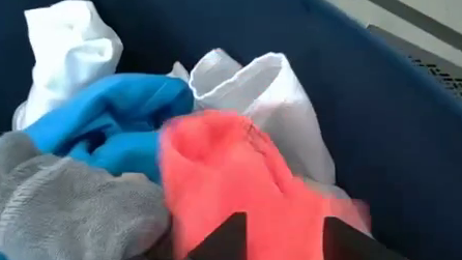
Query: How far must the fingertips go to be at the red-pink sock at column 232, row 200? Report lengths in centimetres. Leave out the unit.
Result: 3.1
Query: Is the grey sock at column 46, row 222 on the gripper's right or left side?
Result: left
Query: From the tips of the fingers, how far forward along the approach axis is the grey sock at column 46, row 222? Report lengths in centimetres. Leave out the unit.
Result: 1.9
